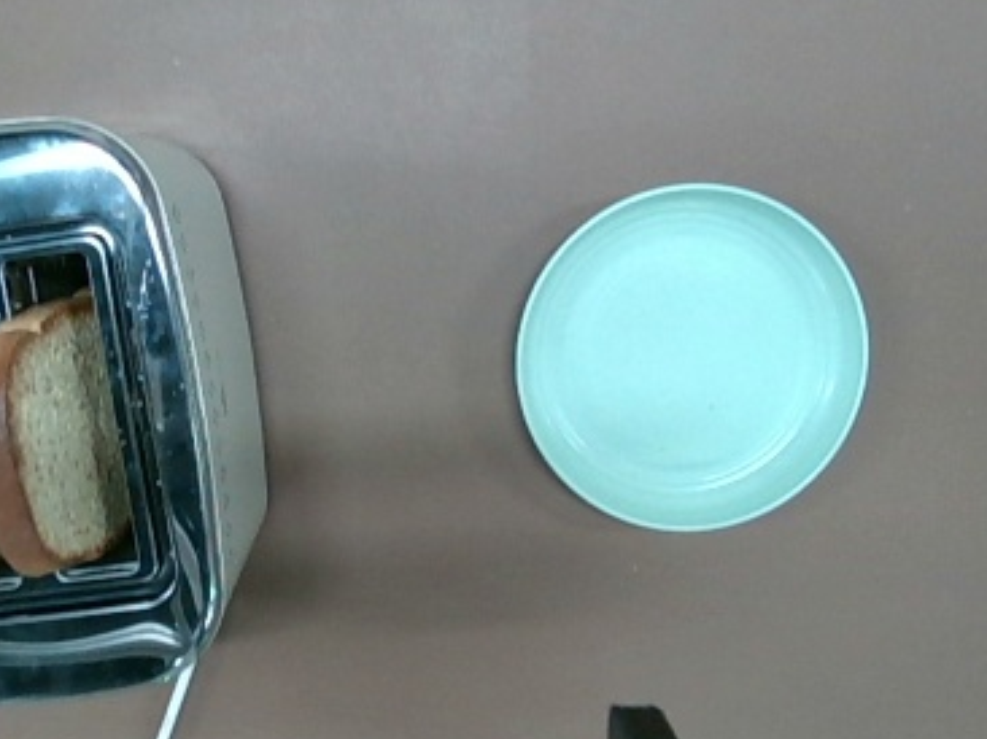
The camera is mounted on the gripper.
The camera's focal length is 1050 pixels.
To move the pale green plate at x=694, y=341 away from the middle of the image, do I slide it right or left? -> right
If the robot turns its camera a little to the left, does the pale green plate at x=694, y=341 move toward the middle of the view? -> no
